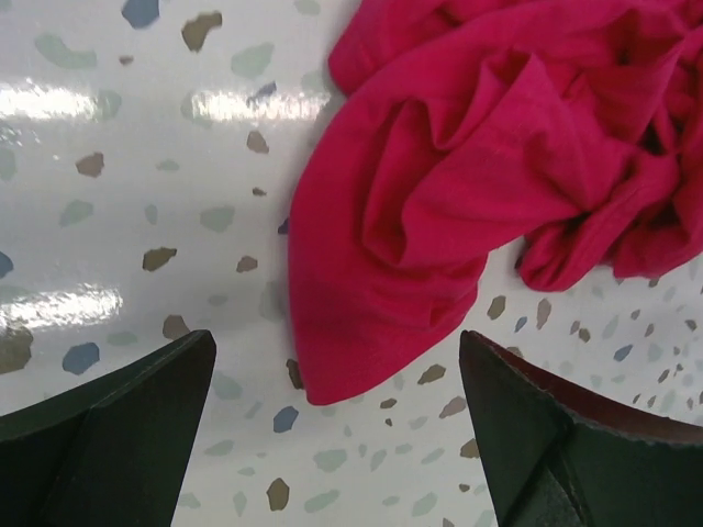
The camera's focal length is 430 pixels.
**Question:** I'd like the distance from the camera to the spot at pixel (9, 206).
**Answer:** ~16.1 centimeters

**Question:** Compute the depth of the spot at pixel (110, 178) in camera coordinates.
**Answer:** ~17.2 centimeters

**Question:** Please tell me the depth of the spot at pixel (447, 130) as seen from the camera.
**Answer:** ~17.8 centimeters

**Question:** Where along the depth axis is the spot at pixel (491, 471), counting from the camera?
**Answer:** ~11.4 centimeters

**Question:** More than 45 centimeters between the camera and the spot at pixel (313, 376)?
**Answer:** no

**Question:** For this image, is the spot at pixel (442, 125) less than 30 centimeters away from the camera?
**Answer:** yes

